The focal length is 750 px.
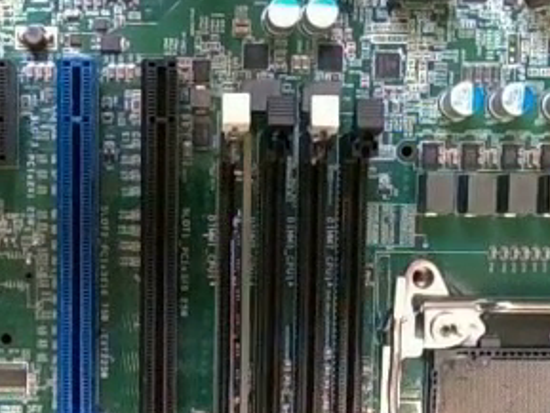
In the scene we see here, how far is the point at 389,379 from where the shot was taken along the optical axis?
195 millimetres

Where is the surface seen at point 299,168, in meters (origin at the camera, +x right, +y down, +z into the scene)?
(0.006, -0.009, 0.191)

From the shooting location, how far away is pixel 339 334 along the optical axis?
193 mm

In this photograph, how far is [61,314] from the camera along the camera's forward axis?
0.585 ft

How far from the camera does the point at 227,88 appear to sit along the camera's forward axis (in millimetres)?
194

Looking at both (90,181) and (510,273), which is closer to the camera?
(90,181)

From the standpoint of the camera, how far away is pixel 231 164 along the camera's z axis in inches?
7.40

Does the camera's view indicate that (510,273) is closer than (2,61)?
No

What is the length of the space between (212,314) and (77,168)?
0.166 ft

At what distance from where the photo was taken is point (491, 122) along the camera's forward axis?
202mm

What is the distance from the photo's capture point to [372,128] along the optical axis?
0.18 metres

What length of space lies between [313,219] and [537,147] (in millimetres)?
61

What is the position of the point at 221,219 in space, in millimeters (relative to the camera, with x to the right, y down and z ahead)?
(-14, 4, 190)

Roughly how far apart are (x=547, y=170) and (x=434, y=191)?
0.103 feet

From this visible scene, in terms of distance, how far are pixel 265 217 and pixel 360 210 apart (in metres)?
0.02

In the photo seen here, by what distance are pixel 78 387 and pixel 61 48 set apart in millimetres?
86

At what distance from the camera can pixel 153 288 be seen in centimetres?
18.3

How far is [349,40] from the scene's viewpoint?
19.8 cm

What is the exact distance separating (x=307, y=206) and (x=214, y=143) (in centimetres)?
2.8

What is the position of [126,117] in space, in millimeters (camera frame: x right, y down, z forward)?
(-38, -23, 191)
